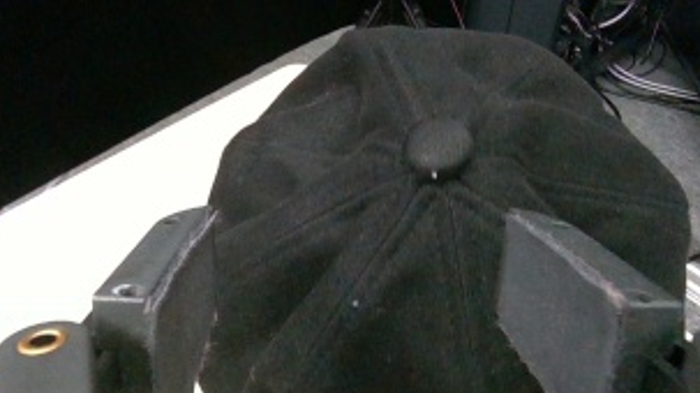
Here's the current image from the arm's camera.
Side to side, the width of the top button at (440, 144) is about 20 millimetres.
Looking through the camera, the top button at (440, 144) is about 152 millimetres away.
